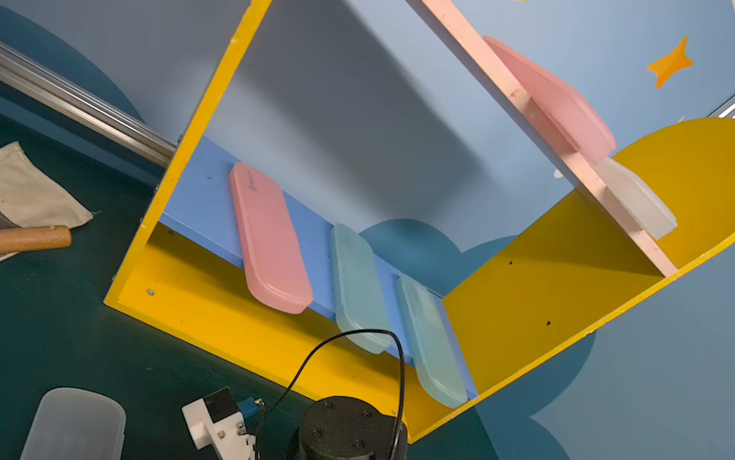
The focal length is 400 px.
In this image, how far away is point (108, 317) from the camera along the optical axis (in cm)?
40.0

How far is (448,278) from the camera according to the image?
982 millimetres

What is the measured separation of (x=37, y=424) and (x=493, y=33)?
716 millimetres

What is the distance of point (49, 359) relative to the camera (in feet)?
1.067

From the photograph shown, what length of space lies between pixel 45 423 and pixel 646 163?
74.2 cm

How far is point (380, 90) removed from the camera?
670mm

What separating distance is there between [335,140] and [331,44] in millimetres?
133

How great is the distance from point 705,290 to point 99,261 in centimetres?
96.1

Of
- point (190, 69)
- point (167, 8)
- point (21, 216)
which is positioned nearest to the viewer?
point (21, 216)

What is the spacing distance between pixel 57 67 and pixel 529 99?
0.553m

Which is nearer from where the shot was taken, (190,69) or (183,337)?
(183,337)

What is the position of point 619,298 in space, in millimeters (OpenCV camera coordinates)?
(293, 83, 539)

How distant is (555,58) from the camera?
73.3 centimetres

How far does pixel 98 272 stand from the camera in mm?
428

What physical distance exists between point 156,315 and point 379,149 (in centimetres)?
44.7

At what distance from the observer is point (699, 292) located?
2.648 feet

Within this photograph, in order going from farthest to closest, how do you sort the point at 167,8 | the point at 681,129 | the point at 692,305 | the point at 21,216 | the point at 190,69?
the point at 692,305
the point at 681,129
the point at 190,69
the point at 167,8
the point at 21,216

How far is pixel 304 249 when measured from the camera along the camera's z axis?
19.96 inches

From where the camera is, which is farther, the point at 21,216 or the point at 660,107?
the point at 660,107

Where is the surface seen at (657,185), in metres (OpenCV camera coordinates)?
(0.348, -0.042, 0.592)

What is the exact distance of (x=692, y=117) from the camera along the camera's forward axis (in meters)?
0.883

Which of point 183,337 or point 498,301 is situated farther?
point 498,301

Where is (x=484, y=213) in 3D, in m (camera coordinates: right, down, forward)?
(0.225, -0.020, 0.888)
